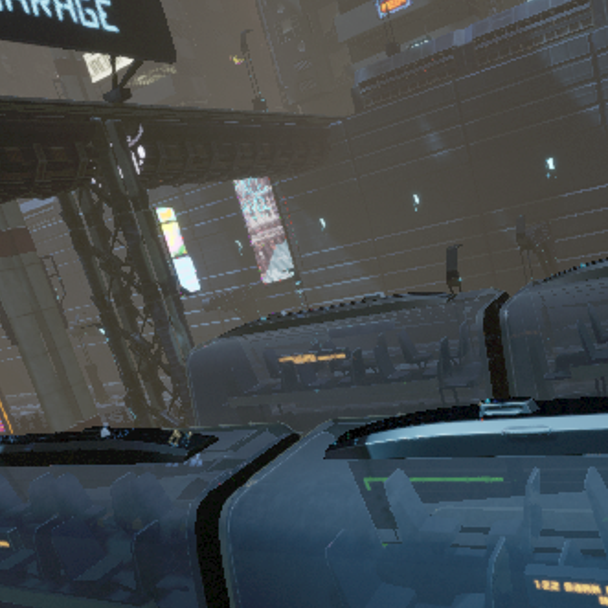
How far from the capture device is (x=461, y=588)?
18.8 ft

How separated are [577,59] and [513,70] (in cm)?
265

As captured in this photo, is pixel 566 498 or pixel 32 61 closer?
pixel 566 498

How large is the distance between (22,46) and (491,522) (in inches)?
3149

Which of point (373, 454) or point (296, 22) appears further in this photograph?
point (296, 22)

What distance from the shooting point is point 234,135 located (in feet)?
81.9

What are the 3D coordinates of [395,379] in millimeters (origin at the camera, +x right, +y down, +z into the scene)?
(1978, 1616, 12154)

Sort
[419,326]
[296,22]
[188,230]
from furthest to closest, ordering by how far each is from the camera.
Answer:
[296,22] > [188,230] > [419,326]

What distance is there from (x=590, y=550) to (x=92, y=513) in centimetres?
951

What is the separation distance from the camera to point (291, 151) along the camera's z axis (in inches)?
1108

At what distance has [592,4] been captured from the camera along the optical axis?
75.8 ft

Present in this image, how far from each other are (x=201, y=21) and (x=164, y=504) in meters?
53.8

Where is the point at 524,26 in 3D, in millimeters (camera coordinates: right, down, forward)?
(9505, -11748, 24949)

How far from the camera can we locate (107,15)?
1804cm

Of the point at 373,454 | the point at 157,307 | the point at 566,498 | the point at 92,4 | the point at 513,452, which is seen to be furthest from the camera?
the point at 157,307

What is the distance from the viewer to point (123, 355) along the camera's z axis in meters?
22.9

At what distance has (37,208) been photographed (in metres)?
46.3

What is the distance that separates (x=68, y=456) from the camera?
7994 millimetres

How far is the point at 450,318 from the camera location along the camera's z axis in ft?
96.9

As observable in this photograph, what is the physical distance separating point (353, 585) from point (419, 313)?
85.2 ft

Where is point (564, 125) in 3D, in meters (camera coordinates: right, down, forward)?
(11.15, -7.53, 24.26)

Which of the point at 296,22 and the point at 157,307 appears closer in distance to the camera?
the point at 157,307

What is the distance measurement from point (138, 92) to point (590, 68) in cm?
3976
